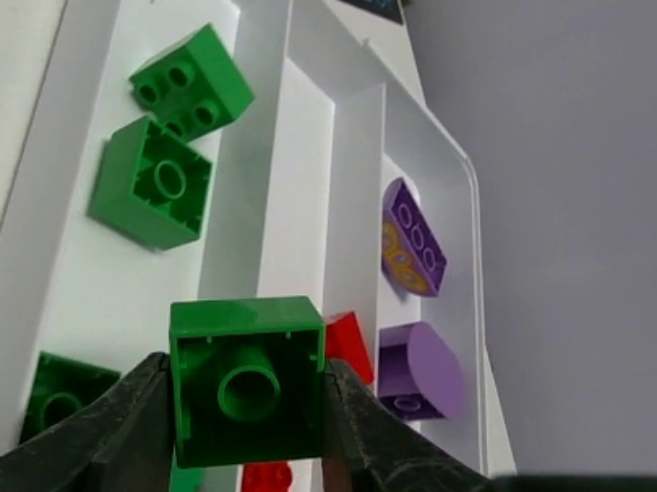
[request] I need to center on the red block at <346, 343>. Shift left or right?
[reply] right
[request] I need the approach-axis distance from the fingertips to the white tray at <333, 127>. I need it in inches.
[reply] 8.3in
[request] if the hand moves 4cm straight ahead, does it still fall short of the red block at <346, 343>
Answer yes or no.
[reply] yes
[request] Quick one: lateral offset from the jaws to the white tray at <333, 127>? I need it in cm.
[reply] right 3.7cm
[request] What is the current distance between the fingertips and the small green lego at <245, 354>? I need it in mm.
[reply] 19mm
